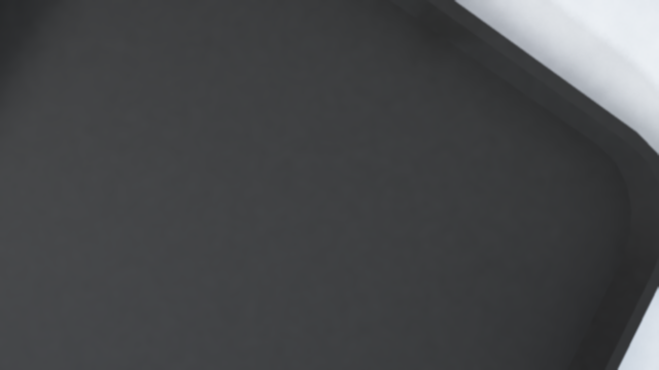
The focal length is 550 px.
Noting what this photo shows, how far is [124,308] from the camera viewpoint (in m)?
0.185

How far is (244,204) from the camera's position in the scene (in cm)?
19.4

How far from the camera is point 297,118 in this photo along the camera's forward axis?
19.7cm

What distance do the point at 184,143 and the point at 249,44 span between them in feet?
0.133

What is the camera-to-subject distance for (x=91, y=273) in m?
0.182

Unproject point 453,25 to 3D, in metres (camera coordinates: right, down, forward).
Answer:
(0.044, -0.056, 0.196)

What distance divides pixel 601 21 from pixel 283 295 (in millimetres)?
172

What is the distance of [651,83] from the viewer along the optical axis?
0.239 metres

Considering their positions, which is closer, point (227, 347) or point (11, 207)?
point (11, 207)

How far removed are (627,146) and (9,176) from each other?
0.221 m

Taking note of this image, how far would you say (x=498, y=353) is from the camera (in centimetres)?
22.4

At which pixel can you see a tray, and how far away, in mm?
[309, 192], 199 mm

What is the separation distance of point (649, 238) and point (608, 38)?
85 millimetres

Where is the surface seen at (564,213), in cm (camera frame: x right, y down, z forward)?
(9.7, 1.2, 22.8)

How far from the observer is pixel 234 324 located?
19.5 centimetres

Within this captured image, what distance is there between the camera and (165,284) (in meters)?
0.188

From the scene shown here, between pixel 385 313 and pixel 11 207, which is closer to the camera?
pixel 11 207

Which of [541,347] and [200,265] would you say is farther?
[541,347]
